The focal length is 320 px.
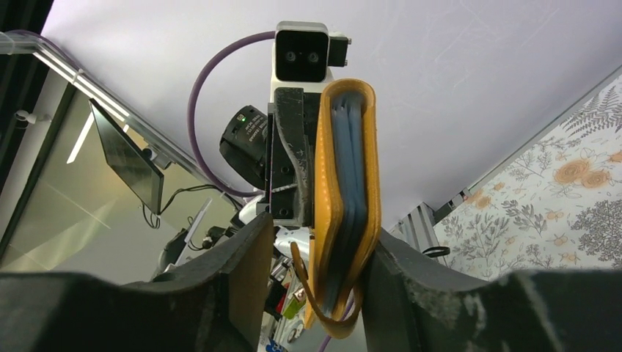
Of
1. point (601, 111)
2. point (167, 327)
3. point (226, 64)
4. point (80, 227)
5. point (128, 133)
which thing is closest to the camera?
point (167, 327)

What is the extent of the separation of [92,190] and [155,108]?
265.6 centimetres

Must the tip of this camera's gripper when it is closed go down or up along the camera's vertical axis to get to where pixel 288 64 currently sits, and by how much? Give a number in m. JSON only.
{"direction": "up", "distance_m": 0.110}

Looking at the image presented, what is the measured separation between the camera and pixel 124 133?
613 millimetres

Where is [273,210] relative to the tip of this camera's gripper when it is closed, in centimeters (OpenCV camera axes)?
(-2.7, 0.3, 6.9)

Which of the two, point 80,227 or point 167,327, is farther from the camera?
point 80,227

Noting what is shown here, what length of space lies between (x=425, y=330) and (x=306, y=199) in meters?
0.11

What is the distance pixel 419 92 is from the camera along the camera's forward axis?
2.116 ft

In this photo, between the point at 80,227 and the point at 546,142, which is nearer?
the point at 546,142

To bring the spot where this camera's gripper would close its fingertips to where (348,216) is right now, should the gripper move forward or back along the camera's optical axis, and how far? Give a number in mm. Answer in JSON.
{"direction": "back", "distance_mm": 53}

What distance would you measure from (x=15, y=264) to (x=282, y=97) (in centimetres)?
452.4

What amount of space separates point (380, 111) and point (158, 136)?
0.52m

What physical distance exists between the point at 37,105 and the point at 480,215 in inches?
127.83

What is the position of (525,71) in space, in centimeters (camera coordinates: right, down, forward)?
(40.6, -20.8, 60.3)

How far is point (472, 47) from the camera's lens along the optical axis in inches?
23.59

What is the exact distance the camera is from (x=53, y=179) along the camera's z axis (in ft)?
9.28

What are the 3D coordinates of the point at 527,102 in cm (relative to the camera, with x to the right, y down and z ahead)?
(42.5, -15.4, 62.4)

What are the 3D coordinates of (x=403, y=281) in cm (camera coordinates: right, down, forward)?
(2.0, 2.3, 7.2)

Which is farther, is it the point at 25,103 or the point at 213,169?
the point at 25,103

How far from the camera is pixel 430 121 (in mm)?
666

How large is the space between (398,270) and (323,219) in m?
0.03

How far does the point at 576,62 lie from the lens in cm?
58.5

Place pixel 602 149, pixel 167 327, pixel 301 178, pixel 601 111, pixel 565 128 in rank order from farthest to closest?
pixel 565 128 > pixel 601 111 > pixel 602 149 > pixel 301 178 > pixel 167 327

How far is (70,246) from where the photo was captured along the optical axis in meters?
3.13

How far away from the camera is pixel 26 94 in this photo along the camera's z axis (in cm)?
239.3

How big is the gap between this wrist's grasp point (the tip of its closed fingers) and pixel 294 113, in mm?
96

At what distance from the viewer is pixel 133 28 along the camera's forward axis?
0.67 metres
